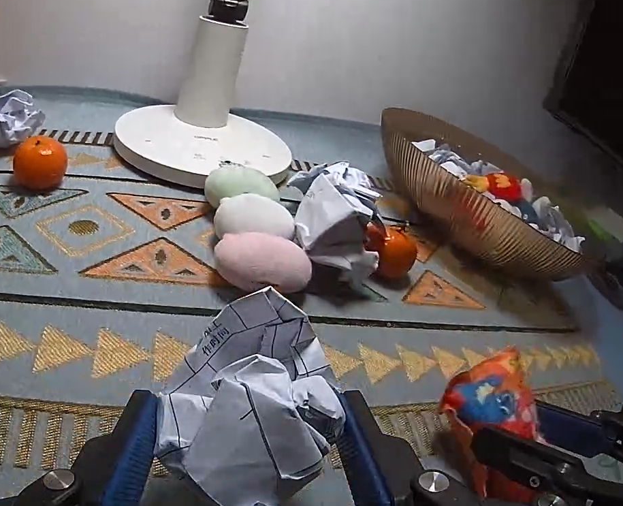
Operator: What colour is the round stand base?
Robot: White
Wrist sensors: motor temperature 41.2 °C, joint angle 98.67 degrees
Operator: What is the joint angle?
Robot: The joint angle is 98.67 degrees.
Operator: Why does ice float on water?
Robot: Ice floats because it is less dense than liquid water.
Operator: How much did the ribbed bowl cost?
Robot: I can't tell the bowl's price from a photo.
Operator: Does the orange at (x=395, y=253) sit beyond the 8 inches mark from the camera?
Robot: Yes.
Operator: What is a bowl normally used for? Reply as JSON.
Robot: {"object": "bowl", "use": "holding food or small items"}
